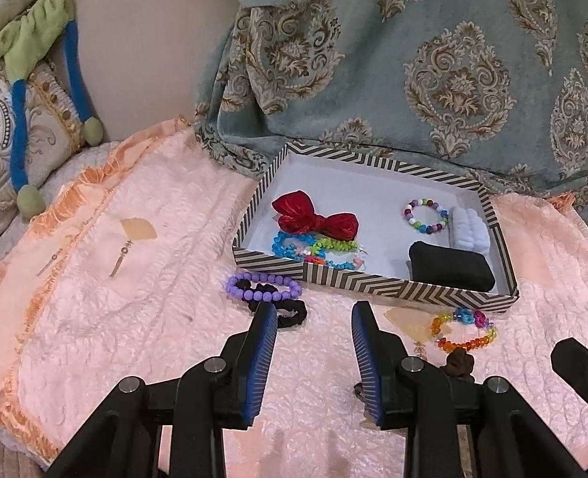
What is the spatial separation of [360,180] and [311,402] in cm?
32.2

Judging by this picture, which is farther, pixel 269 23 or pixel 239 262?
pixel 269 23

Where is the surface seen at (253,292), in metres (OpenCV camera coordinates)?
(-0.040, 0.052, 0.280)

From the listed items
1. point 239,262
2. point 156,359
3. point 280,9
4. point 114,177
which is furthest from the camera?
point 114,177

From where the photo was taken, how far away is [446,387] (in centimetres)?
6.3

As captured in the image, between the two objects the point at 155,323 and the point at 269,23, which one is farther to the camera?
the point at 269,23

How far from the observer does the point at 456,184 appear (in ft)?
1.34

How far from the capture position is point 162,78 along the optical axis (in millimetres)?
522

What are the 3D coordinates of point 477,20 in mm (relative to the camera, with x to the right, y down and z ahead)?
(312, -383, 320)

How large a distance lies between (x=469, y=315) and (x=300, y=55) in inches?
18.60

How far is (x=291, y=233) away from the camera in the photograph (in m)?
0.33

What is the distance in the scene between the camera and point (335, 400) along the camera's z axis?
216 millimetres

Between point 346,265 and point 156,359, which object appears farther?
point 346,265

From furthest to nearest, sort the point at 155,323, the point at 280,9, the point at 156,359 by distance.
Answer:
the point at 280,9, the point at 155,323, the point at 156,359

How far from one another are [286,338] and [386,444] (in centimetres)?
13.4

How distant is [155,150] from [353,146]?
0.36 m

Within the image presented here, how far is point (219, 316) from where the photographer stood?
0.27 m

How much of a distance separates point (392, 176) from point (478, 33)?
0.32 metres

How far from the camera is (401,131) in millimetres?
430

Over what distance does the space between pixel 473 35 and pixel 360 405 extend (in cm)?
57.4

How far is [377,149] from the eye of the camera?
453 mm

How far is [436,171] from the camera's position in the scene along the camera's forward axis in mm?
405

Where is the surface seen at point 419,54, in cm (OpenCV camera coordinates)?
(20.4, -31.1, 37.9)
